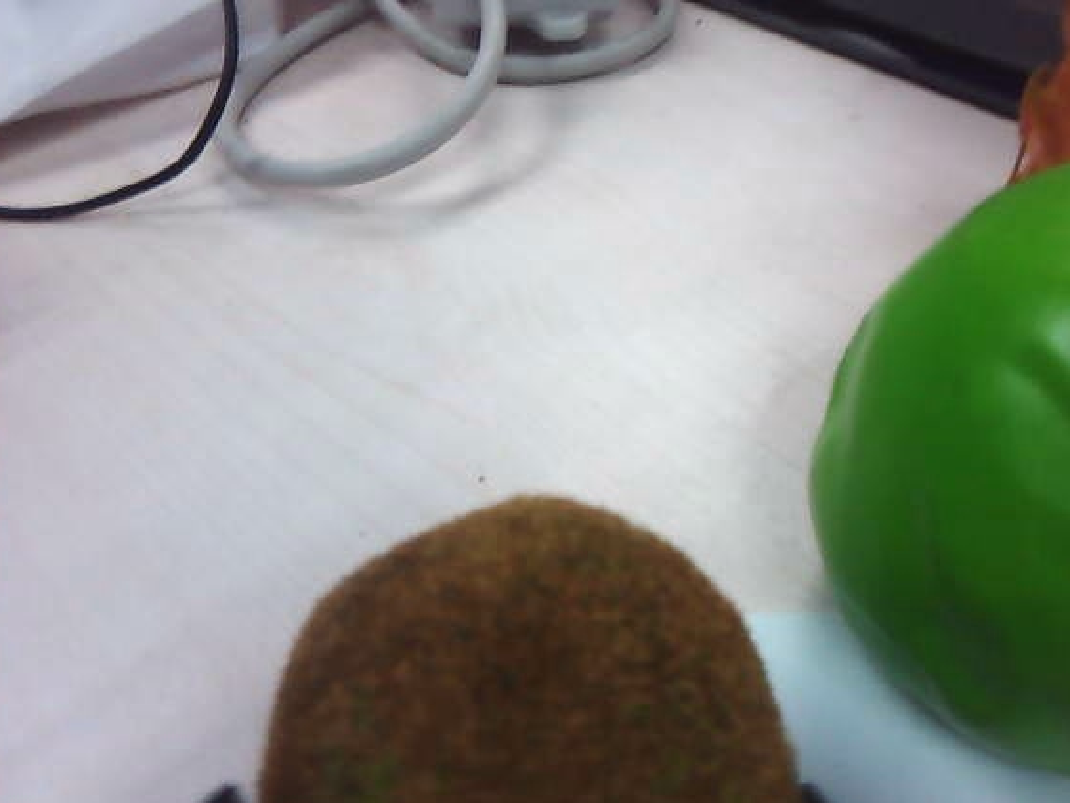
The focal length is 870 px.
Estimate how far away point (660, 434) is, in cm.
16.6
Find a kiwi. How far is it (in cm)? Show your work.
Location: (526, 721)
Edges: (276, 707), (774, 707)
Span in the image = 774 − 276 = 498 px
Real span ≈ 5.0 cm
Depth = focal length × real span ÷ span in the image = 870 × 5.0 ÷ 498 = 8.7 cm
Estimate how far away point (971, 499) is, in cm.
9.5
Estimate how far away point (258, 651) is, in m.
0.136
